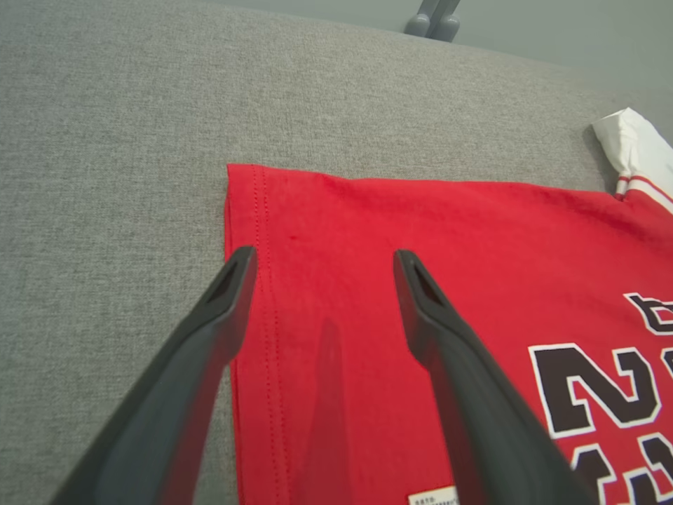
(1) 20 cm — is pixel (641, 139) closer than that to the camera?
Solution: no
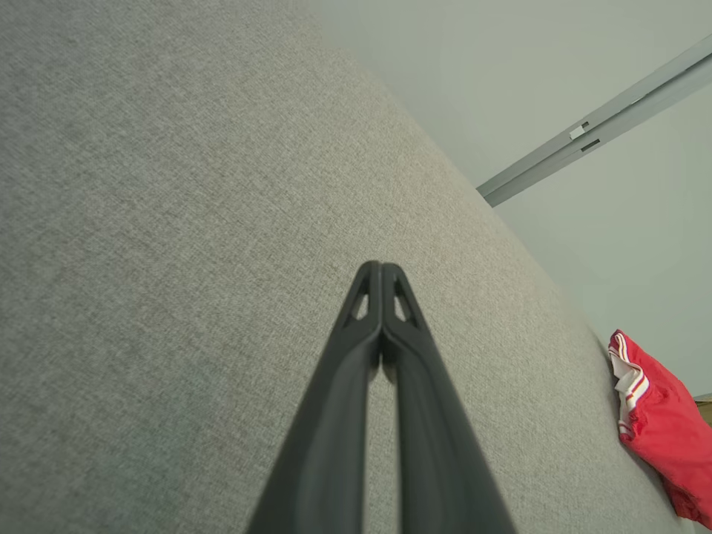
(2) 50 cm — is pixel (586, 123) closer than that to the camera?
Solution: no
